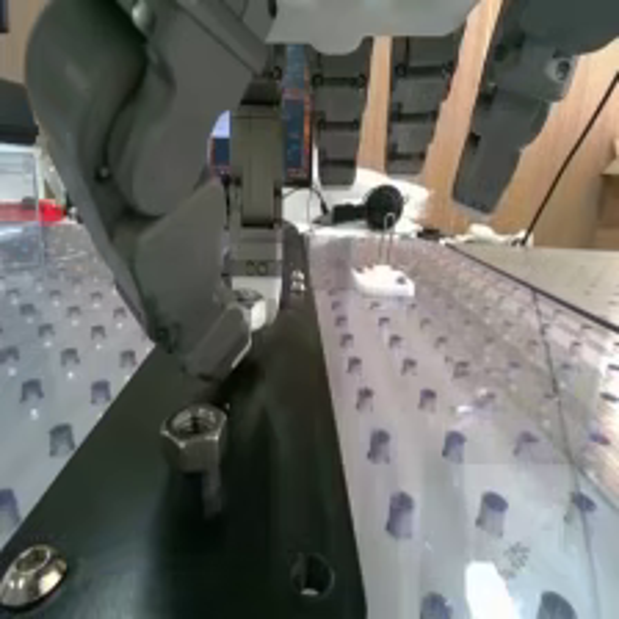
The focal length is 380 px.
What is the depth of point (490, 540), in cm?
8.9
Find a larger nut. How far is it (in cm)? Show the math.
Location: (194, 440)
Opposite edges: (161, 437), (225, 437)
Apparent size = 225 - 161 = 64 px
Actual size ≈ 1.3 cm
Depth = focal length × actual size / apparent size = 380 × 1.3 / 64 = 7.7 cm
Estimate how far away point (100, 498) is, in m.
0.083
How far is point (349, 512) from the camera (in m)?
0.084
